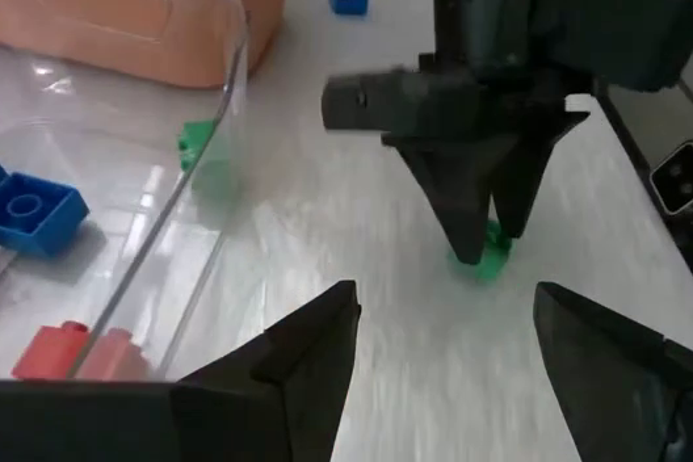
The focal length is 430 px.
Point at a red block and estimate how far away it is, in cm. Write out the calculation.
Pixel: (51, 355)
Opposite edges: (33, 341), (71, 364)
Span in the image = √((71 − 33)² + (364 − 341)²) = 44 px
Real span ≈ 1.7 cm
Depth = focal length × real span ÷ span in the image = 430 × 1.7 ÷ 44 = 16.6 cm
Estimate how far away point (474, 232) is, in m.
0.219
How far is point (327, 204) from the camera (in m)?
0.277
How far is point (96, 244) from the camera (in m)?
0.228
